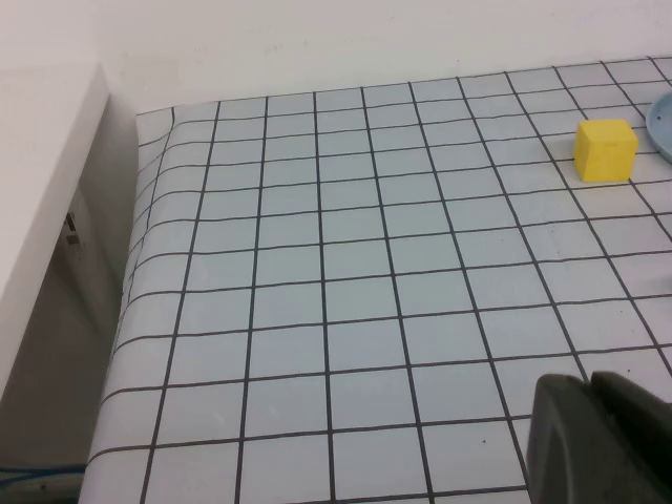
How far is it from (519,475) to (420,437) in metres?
0.051

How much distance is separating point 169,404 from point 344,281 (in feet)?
0.452

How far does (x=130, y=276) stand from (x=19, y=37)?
0.962ft

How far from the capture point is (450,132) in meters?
0.570

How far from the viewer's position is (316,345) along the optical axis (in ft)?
1.267

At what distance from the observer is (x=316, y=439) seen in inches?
13.30

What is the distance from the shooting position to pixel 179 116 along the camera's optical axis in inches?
24.54

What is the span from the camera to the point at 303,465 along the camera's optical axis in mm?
326

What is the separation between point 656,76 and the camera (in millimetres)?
630

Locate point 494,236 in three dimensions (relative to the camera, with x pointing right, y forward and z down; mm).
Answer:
(111, 457, -15)

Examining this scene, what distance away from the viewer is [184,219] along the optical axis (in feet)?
1.613

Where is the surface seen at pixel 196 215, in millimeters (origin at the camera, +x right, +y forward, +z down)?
(-110, 496, -33)

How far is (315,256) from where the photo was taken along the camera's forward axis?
0.450 m

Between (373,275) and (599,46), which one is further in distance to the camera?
(599,46)

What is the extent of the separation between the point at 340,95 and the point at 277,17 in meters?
0.093

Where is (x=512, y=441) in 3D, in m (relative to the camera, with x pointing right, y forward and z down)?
(0.090, 0.331, 0.095)

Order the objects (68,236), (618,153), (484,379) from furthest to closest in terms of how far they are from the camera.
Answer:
(68,236), (618,153), (484,379)

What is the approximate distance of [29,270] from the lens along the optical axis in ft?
1.389

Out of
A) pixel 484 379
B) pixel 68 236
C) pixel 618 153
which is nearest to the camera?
pixel 484 379

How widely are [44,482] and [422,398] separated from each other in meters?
0.513

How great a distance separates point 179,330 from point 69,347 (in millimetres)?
394

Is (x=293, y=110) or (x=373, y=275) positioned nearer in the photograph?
(x=373, y=275)

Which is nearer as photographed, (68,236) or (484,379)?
(484,379)
